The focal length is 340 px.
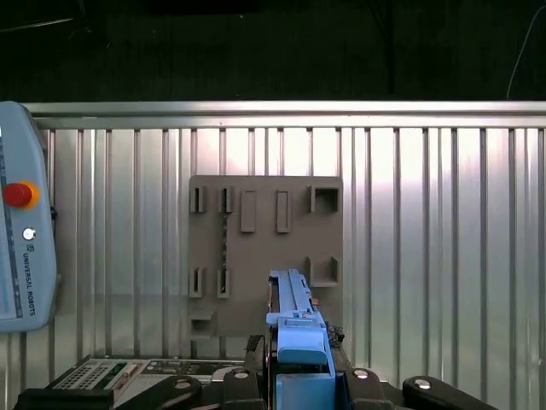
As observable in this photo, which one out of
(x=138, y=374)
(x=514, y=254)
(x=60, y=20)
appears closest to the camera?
(x=138, y=374)

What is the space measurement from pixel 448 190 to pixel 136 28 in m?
1.31

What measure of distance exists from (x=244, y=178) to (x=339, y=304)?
21.1cm

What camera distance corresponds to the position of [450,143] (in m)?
0.46

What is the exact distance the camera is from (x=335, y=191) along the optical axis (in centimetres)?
42.6

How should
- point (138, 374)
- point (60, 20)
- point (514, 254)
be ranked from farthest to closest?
point (60, 20) → point (514, 254) → point (138, 374)

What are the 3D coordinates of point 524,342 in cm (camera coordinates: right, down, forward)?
(34.2, 18.1, 45.5)

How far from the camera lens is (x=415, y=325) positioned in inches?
18.00

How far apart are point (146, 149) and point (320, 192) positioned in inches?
9.58

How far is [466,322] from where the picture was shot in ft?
1.50

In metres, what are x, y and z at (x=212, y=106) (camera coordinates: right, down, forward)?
(-0.082, -0.139, 0.459)

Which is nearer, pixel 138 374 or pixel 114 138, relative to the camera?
pixel 138 374

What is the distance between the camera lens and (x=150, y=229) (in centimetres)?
46.0

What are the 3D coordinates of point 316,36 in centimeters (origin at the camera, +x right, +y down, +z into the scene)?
(16.3, -65.5, 127.5)

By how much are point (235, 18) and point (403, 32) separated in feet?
2.12

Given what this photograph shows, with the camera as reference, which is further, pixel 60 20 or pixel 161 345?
pixel 60 20

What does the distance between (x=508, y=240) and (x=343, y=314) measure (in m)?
0.25

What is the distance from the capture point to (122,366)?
428mm

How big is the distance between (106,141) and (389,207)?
39.9 cm

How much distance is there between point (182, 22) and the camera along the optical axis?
1284mm

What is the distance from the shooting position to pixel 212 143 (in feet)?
1.51

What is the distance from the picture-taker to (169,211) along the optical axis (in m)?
0.46

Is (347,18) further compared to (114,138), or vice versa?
(347,18)
